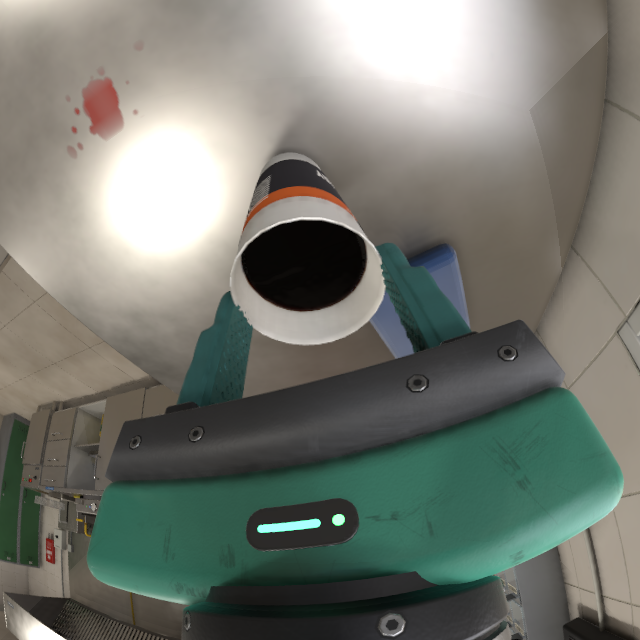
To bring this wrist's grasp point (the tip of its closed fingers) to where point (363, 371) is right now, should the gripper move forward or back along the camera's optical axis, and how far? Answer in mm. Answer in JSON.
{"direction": "back", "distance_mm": 86}

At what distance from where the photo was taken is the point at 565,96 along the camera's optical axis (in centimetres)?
15.5

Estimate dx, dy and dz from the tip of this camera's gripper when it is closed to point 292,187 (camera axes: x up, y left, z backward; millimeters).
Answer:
(43, 8, 19)

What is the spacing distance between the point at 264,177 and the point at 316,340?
98mm

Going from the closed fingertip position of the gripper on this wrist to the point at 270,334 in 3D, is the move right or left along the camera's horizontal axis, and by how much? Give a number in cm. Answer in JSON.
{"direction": "left", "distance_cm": 2.1}

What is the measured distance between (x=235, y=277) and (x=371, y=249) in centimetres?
6.2

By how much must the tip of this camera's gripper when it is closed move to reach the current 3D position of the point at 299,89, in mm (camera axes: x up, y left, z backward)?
(128, 9, -7)

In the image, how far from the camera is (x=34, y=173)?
0.149m

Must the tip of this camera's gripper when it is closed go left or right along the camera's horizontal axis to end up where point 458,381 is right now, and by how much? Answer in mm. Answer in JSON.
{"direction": "right", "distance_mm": 32}

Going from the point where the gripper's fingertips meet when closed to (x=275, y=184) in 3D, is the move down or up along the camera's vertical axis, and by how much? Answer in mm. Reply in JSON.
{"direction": "up", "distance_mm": 49}

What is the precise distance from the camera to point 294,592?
0.098 ft

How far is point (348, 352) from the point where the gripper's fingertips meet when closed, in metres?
0.264

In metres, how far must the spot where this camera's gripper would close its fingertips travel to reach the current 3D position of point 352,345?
0.251

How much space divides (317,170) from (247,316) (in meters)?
0.095

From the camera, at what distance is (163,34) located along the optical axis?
11.1 cm

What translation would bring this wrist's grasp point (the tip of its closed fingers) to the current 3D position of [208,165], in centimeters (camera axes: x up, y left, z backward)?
(9.1, 7.4, -3.9)

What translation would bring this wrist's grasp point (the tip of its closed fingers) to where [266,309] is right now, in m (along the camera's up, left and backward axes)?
(-0.012, 0.025, -0.015)

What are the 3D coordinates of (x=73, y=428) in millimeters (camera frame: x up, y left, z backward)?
(-889, 2019, -1867)

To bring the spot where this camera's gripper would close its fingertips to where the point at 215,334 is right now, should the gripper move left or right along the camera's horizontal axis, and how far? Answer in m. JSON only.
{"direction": "left", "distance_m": 0.038}

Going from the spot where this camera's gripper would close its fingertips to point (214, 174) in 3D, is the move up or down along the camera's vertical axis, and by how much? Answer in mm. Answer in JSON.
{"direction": "up", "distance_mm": 86}
